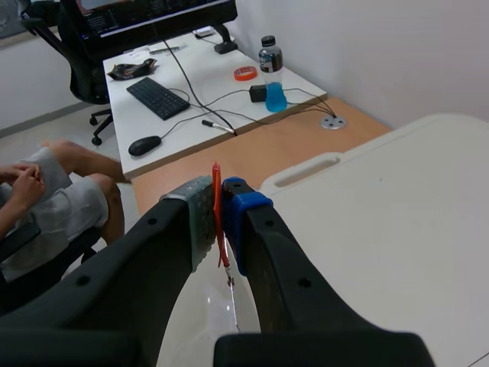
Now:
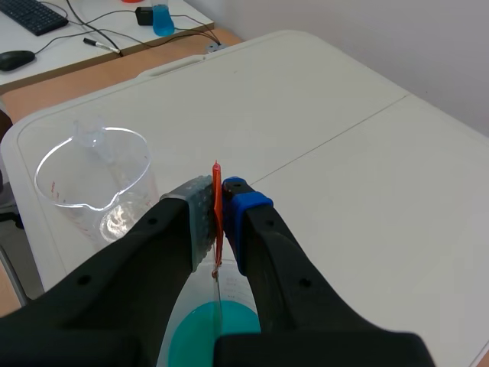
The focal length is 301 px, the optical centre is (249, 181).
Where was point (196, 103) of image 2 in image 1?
[337, 225]
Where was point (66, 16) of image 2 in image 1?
[188, 100]
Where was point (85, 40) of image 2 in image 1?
[203, 121]
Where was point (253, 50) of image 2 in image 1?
[399, 145]
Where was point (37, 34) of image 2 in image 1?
[164, 119]
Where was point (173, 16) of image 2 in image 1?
[285, 90]
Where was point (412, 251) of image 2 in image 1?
out of view
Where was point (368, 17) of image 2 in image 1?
out of view
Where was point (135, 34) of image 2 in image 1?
[249, 112]
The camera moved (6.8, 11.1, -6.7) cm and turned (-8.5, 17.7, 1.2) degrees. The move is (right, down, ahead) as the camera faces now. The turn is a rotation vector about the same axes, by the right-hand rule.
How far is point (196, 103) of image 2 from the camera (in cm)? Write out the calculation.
In image 1: (337, 225)
Lens distortion: small
With the camera's turn undone = (337, 225) rotated by (8.5, -17.7, -1.2) degrees = (241, 178)
Disparity in y = 178 - 103 = 75 px
Pixels from centre = 178 - 181 = -3 px
Depth = (focal length * move down - pixels from centre * move ahead) / disparity = (301 * 11.1 - (-3) * (-6.7)) / 75 = (3341.1 - 20.1) / 75 = 3321 / 75 = 44.3 cm
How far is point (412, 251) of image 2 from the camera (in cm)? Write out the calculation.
In image 1: out of view, so can't triangulate
Depth by eye ~ 31.4 cm
